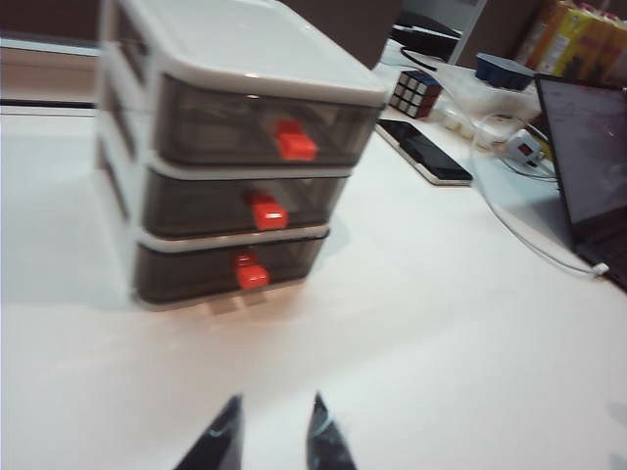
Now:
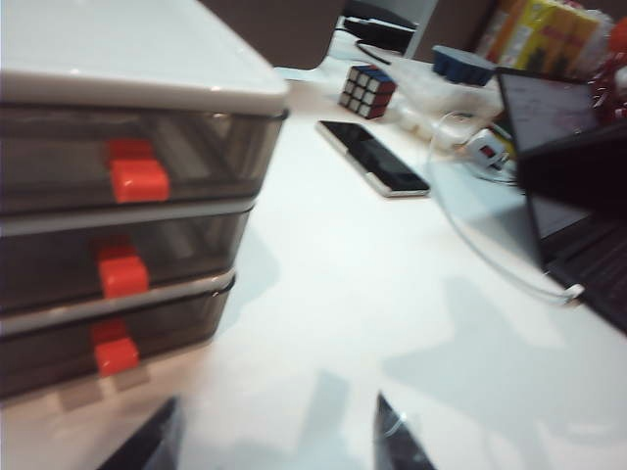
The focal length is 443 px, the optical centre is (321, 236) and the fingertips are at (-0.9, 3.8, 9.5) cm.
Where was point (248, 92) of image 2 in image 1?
[360, 90]
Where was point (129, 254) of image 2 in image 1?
[271, 201]
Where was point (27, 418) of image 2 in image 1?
[189, 316]
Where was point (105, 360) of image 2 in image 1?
[251, 277]
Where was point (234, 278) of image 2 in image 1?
[328, 231]
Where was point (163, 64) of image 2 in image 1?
[302, 69]
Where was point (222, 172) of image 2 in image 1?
[330, 148]
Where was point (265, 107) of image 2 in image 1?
[370, 100]
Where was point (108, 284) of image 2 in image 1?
[262, 219]
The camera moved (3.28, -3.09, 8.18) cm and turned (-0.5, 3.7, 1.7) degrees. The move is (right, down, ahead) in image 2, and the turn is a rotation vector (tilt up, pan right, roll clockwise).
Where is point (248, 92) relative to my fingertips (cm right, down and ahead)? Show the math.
In image 1: (360, 90)
Lens distortion: small
Corrected for the turn = (360, 90) rotated by (0.5, -3.7, -1.7) degrees = (327, 86)
Disparity in x = 327 - 248 = 79 px
Pixels from centre = 327 - 321 = 6 px
Depth = (focal length · move right - pixels from centre · move ahead) / disparity = (443 · 3.28 - 6 · 8.18) / 79 = (1453.04 - 49.08) / 79 = 1403.96 / 79 = 17.8 cm
Right of the camera = (x - centre x) · depth / focal length = (248 - 321) · 17.8 / 443 = -2.9 cm
Down from the camera = (y - centre y) · depth / focal length = (92 - 236) · 17.8 / 443 = -5.8 cm
From the fingertips = (right, down, depth) - fingertips = (-2.9, -5.8, 17.8) - (-0.9, 3.8, 9.5) = (-2.0, -9.6, 8.3) cm
Between the fingers? no
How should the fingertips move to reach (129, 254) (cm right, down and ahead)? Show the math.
In image 1: (271, 201)
Lens distortion: small
Corrected for the turn = (271, 201) rotated by (0.5, -3.7, -1.7) degrees = (241, 199)
Disparity in x = 241 - 129 = 112 px
Pixels from centre = 241 - 321 = -80 px
Depth = (focal length · move right - pixels from centre · move ahead) / disparity = (443 · 3.28 - (-80) · 8.18) / 112 = (1453.04 - (-654.4)) / 112 = 2107.44 / 112 = 18.8 cm
Right of the camera = (x - centre x) · depth / focal length = (129 - 321) · 18.8 / 443 = -8.1 cm
Down from the camera = (y - centre y) · depth / focal length = (254 - 236) · 18.8 / 443 = 0.8 cm
From the fingertips = (right, down, depth) - fingertips = (-8.1, 0.8, 18.8) - (-0.9, 3.8, 9.5) = (-7.2, -3.0, 9.3) cm
Between the fingers? no
